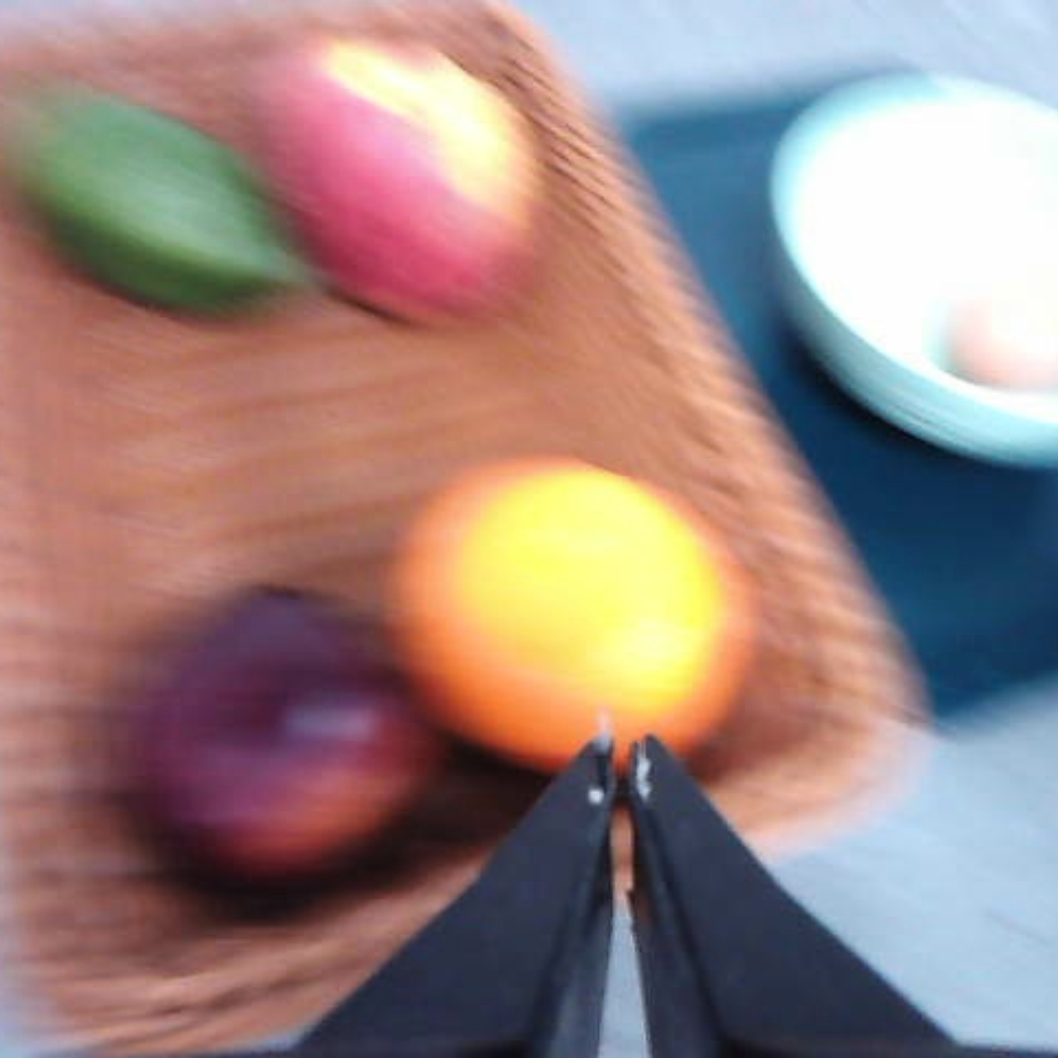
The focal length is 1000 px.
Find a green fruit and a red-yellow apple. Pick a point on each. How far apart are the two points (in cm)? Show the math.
Green fruit: pixel (146, 199), depth ~ 29.5 cm
Red-yellow apple: pixel (400, 159), depth ~ 29.1 cm
Gap across the image ~ 7.6 cm
Depth gap = 29.5 - 29.1 = 0.4 cm
Straight-line distance = sqrt(gap across the image**2 + depth gap**2) = sqrt(7.6**2 + 0.4**2) = 7.6 cm
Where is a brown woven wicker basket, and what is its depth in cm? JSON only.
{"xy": [131, 463], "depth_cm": 28.1}
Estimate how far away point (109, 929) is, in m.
0.198
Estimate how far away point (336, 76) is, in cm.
30.9
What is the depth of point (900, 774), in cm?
28.9
